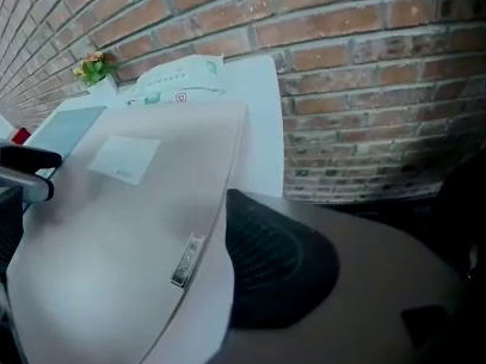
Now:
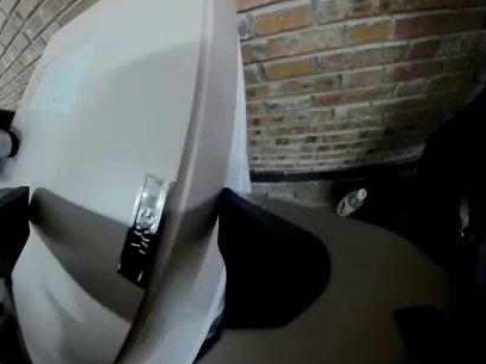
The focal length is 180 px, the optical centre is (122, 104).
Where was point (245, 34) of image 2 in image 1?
[281, 68]
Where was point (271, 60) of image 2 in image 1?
[303, 95]
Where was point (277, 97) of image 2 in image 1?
[303, 131]
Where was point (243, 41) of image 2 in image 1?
[277, 75]
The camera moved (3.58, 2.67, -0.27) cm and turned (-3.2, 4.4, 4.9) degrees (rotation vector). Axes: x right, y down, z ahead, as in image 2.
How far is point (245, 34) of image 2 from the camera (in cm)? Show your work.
In image 1: (281, 68)
Lens distortion: too large to triangulate
Depth by eye ≈ 30.0 cm
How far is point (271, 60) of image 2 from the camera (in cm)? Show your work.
In image 1: (303, 95)
Lens distortion: too large to triangulate
Depth by eye ≈ 31.0 cm
